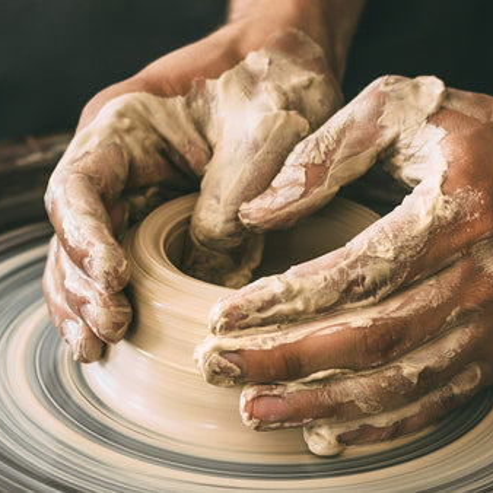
**camera to the clay vessel at (183, 323) distance pls**
around 53.0 centimetres

**Work out how far the surface at (449, 420) is from the camera's viewpoint.**
around 55.0 centimetres

**How far off is the surface at (263, 123) from whoever took this picture?**
around 59.7 centimetres

